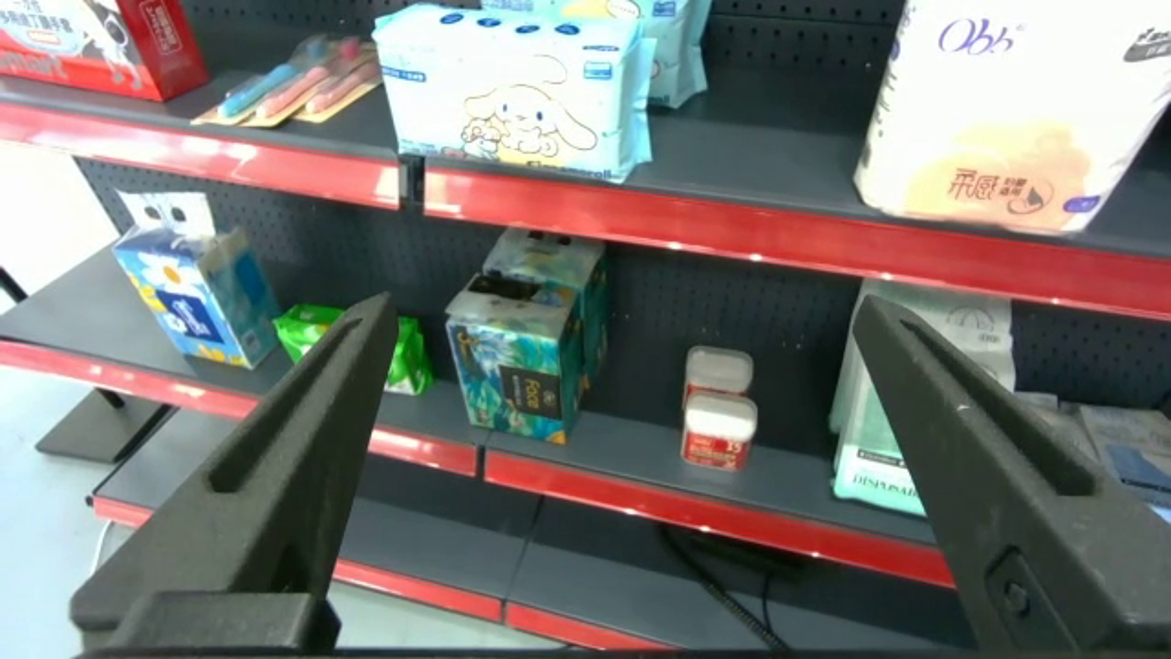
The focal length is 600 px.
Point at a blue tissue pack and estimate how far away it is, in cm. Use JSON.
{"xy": [518, 85], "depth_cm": 43.5}
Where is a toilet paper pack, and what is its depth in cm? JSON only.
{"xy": [1027, 92], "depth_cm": 36.8}
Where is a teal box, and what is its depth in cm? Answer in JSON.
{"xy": [515, 335], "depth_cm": 65.5}
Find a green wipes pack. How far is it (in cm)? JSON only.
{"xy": [302, 326], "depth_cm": 77.3}
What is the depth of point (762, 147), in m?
0.516
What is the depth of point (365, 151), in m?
0.509
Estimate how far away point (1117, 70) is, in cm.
35.1
